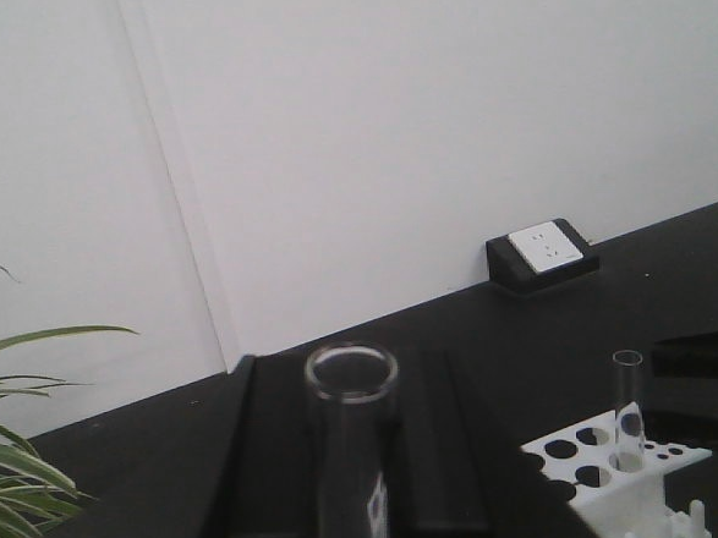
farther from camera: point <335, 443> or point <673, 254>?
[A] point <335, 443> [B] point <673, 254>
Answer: B
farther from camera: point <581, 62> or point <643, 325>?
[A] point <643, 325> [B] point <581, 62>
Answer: B
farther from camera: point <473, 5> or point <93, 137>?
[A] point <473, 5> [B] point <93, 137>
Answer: A
